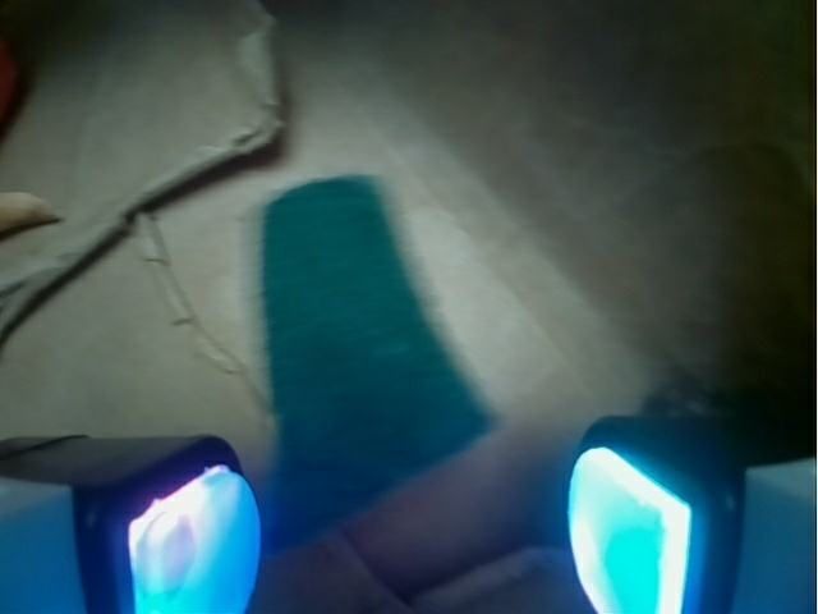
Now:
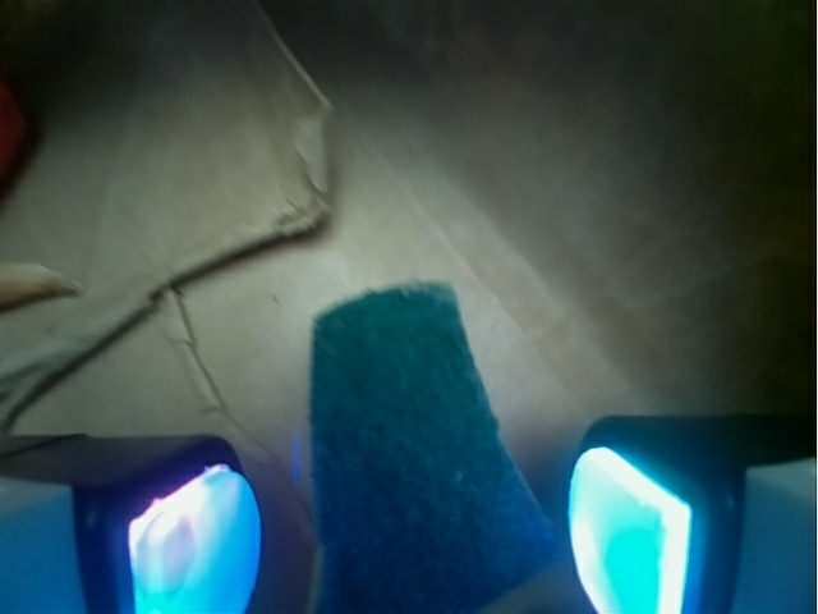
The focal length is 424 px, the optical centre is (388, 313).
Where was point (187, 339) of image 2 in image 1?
[159, 257]
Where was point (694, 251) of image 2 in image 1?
[633, 152]
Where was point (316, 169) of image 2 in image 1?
[266, 87]
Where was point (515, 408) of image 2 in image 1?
[471, 319]
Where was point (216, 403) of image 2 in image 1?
[187, 316]
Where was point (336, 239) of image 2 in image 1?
[296, 163]
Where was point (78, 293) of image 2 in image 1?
[61, 220]
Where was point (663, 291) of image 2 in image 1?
[608, 197]
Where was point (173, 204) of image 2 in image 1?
[144, 135]
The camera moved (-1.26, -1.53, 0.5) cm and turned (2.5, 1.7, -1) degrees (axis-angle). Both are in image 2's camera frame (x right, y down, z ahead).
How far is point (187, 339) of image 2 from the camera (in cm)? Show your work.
Same point in image 1: (159, 257)
Lens distortion: small
With the camera's turn undone = (159, 257) rotated by (-2.5, -1.7, 1) degrees = (145, 271)
Shift in y = 271 - 339 = -68 px
Pixels from centre = 271 - 313 = -42 px
Depth = (focal length * move down - pixels from centre * move ahead) / shift = (424 * (-1.53) - (-42) * 0.5) / (-68) = (-648.72 - (-21)) / (-68) = -627.72 / (-68) = 9.2 cm
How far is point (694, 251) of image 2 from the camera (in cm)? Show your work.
Same point in image 1: (633, 152)
Lens distortion: too large to triangulate
Estimated depth: about 7.8 cm
